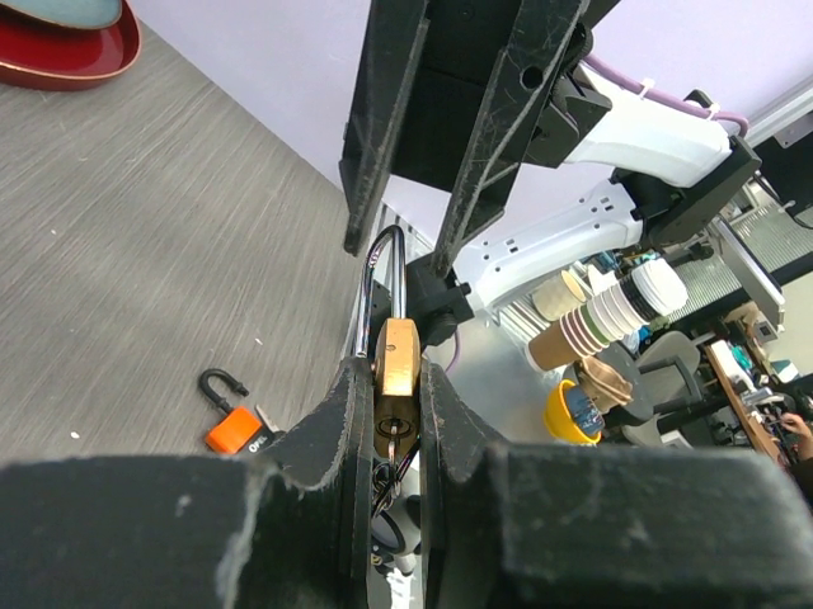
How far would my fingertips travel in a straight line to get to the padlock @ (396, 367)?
The padlock @ (396, 367) is 2.6cm away.

